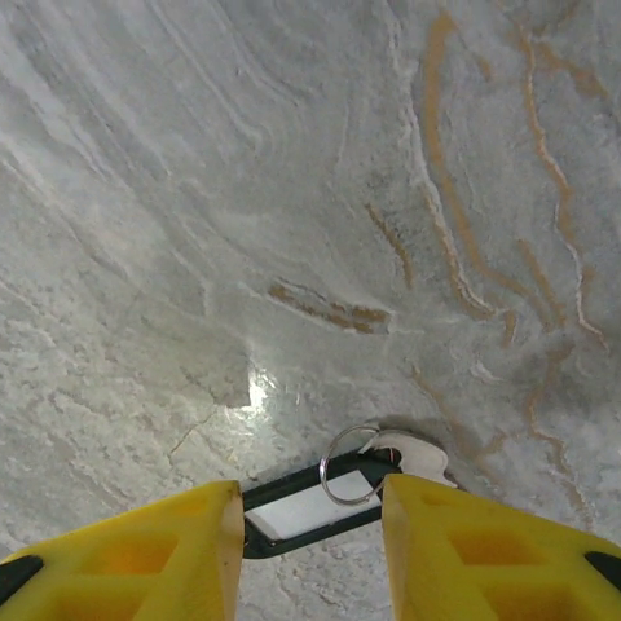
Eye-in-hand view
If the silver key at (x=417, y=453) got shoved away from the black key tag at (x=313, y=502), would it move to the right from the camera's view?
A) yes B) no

A

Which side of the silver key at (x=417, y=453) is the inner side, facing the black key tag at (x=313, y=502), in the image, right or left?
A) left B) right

A

